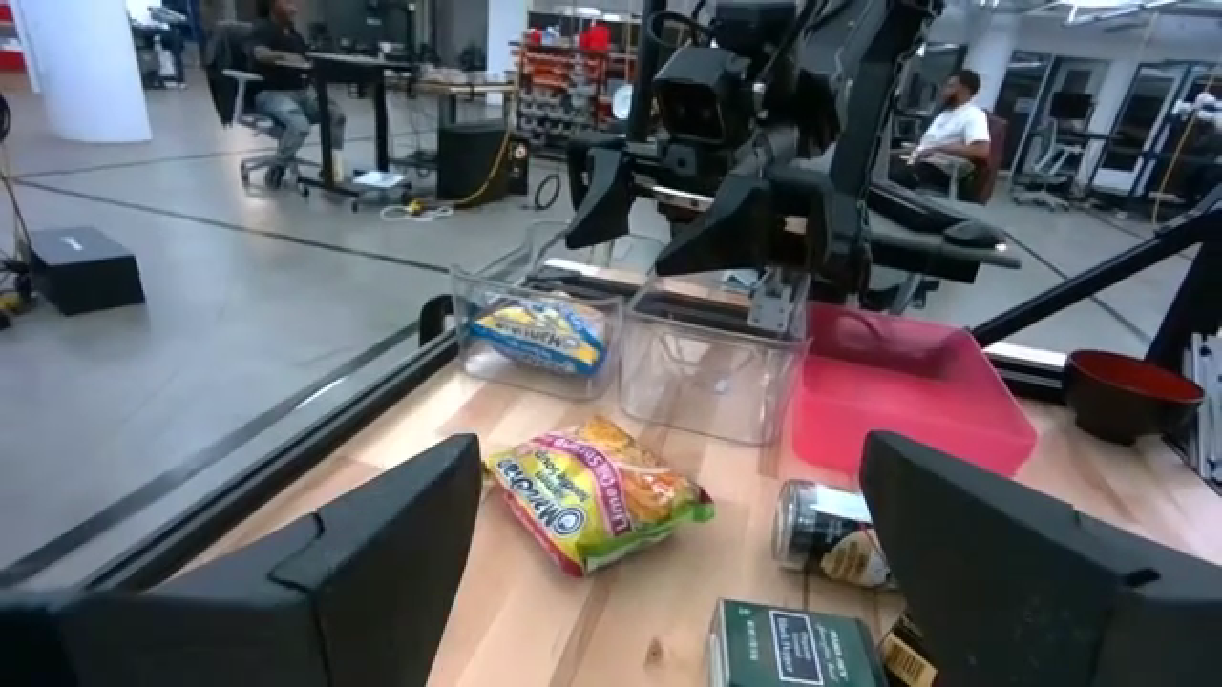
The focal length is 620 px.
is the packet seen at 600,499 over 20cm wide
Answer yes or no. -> No.
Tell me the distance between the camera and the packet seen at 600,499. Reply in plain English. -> Seen from the camera, the packet seen at 600,499 lies at a depth of 39.8cm.
